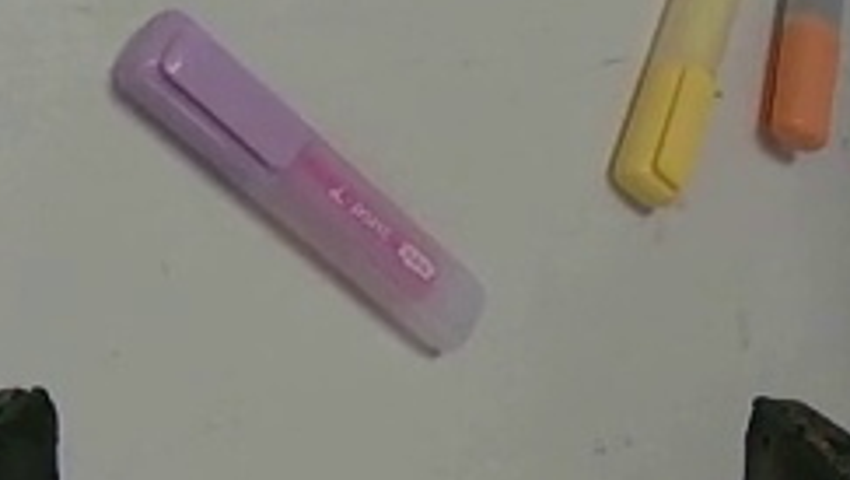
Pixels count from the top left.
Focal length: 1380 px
### From the camera's view, compared with the yellow highlighter at column 673, row 99, is the orange highlighter at column 806, row 50 right or left? Answer in JSON.
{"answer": "right"}

### is a 0.93 centimetres opening between the fingers wide enough for the purple highlighter at column 176, row 75? Answer in JSON.
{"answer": false}

### With respect to the camera, is the orange highlighter at column 806, row 50 moved farther or closer when it's brought to the purple highlighter at column 176, row 75? Answer in JSON.
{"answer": "closer"}

### Seen from the wrist camera, is moving the purple highlighter at column 176, row 75 toward the yellow highlighter at column 673, row 99 a move to the right or to the left? Answer in JSON.
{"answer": "right"}

